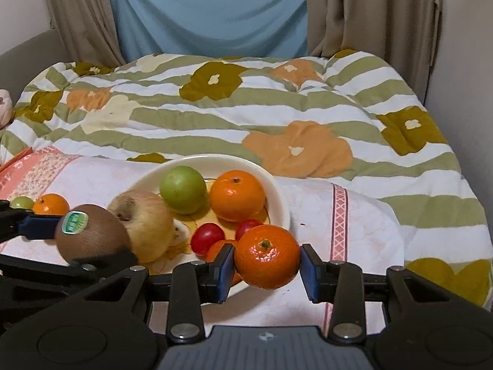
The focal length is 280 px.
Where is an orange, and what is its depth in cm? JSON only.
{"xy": [268, 252], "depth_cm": 12.6}
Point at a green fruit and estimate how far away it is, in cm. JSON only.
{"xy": [183, 190], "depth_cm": 28.5}
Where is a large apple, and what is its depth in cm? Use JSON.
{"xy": [146, 218], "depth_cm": 22.8}
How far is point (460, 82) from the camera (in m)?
0.834
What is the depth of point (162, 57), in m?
1.160
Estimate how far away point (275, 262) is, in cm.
12.4
